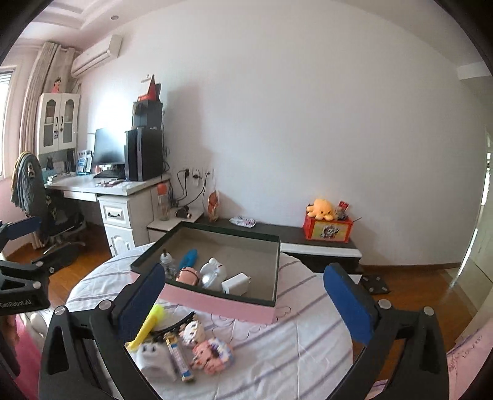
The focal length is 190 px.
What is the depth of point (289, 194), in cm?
136.5
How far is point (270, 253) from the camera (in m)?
0.489
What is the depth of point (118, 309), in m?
0.059
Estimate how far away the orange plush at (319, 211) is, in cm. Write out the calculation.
Actual size ~ 14.2 cm
Edges: (319, 198), (319, 220)
Size in the image = 220 - 198 = 22 px
Depth = focal length * actual size / size in the image = 190 * 14.2 / 22 = 122.6 cm
